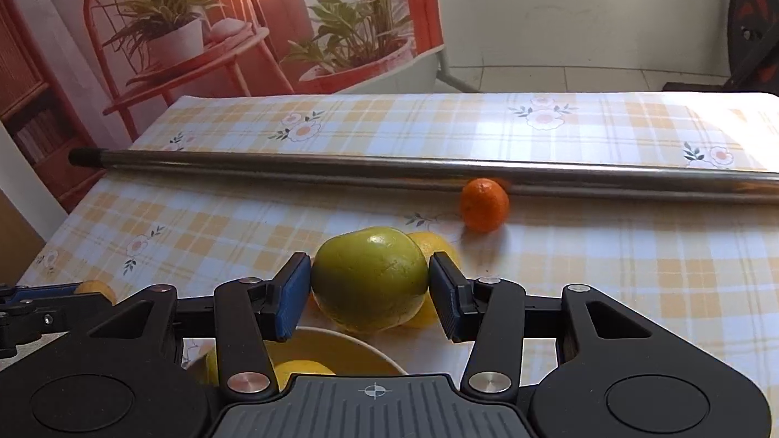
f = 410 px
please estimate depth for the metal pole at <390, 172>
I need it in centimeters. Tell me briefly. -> That's 35.3 cm.
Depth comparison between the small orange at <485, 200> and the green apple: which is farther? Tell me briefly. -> The small orange sits farther back.
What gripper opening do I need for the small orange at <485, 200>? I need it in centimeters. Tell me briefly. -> About 3.6 cm across.
